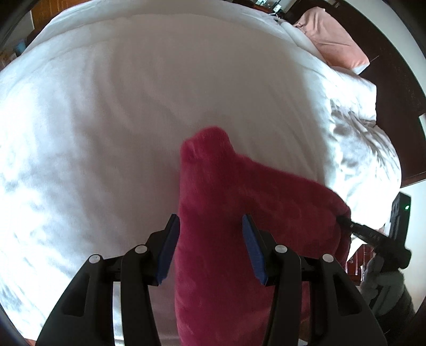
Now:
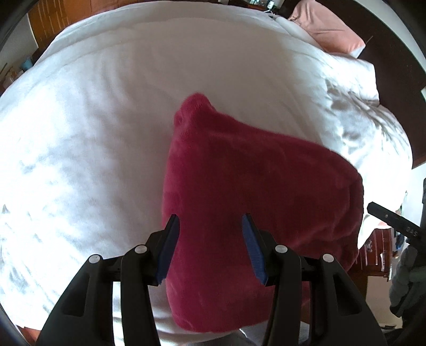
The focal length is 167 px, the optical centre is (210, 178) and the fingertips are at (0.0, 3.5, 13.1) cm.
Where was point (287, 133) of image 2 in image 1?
[295, 171]
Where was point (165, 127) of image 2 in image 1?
[168, 155]
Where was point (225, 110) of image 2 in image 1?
[240, 147]
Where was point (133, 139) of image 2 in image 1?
[130, 168]
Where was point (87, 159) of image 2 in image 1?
[76, 186]
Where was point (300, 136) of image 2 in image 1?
[305, 171]
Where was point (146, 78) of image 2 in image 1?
[145, 87]
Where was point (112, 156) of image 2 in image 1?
[105, 187]
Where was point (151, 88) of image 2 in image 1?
[152, 101]
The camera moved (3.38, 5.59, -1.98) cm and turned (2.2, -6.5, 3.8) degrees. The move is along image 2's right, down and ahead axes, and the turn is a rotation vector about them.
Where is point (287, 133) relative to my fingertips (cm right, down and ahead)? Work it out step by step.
Same point in image 1: (295, 171)
Lens distortion: too large to triangulate
Depth ≈ 26.5 cm
Right of the camera ≈ 13.6 cm
Down from the camera ≈ -8.0 cm
From the fingertips = (right, down, depth) - fingertips = (13.6, -8.0, 26.5) - (0.0, 3.5, 13.1) = (13.6, -11.5, 13.4) cm
If I closed now, would that point be between the fingertips? no
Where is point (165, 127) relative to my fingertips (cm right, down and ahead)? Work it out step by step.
Same point in image 1: (168, 155)
Lens distortion: too large to triangulate
Depth ≈ 22.5 cm
Right of the camera ≈ -6.5 cm
Down from the camera ≈ -7.4 cm
From the fingertips = (right, down, depth) - fingertips = (-6.5, -7.4, 22.5) - (0.0, 3.5, 13.1) = (-6.5, -10.9, 9.4) cm
If I closed now, would that point be between the fingertips? no
